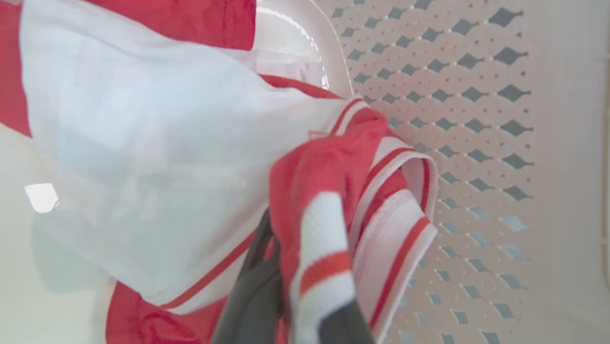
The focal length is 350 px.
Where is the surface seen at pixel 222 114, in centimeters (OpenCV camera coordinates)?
(-3.1, -2.1, 13.3)

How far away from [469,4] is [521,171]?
0.200ft

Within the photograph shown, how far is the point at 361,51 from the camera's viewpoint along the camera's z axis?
0.175 meters

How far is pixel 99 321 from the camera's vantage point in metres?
0.173

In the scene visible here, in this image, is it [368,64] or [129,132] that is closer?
[129,132]

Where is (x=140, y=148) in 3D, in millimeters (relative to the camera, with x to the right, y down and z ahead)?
(-60, -8, 128)

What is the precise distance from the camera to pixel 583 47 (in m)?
0.097

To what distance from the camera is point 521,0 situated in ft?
0.345

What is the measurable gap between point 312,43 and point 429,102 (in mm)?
71

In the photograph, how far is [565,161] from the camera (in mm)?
112

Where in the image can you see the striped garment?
(338,177)

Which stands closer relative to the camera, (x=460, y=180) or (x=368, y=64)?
(x=460, y=180)

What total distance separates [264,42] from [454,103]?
0.324 feet

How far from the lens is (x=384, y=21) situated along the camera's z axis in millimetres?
155

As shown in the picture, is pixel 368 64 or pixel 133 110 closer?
pixel 133 110

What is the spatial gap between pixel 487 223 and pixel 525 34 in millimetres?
74

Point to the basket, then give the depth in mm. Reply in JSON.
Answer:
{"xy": [474, 155], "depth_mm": 143}

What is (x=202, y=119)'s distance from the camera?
0.432 ft

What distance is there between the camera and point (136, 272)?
0.445 ft
